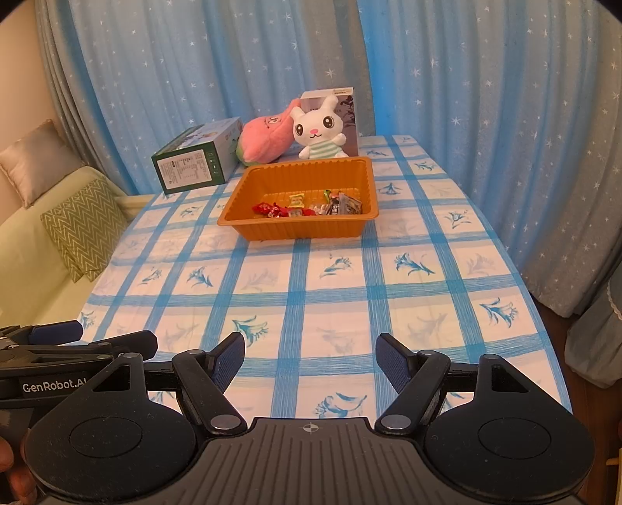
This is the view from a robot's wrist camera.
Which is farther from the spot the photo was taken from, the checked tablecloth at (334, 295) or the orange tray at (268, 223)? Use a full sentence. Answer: Between the checked tablecloth at (334, 295) and the orange tray at (268, 223), the more distant from the lens is the orange tray.
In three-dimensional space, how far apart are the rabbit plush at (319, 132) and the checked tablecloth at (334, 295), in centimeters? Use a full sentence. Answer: The vector from the rabbit plush at (319, 132) to the checked tablecloth at (334, 295) has a length of 41.5 cm.
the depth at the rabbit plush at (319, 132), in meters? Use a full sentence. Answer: Looking through the camera, the rabbit plush at (319, 132) is about 0.630 m away.
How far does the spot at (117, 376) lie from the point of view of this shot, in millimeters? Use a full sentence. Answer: The spot at (117, 376) is at a depth of 70 mm.
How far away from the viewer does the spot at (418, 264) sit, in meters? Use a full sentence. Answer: Looking through the camera, the spot at (418, 264) is about 0.437 m away.
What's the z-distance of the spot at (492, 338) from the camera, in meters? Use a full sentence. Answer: The distance from the camera to the spot at (492, 338) is 0.318 m.
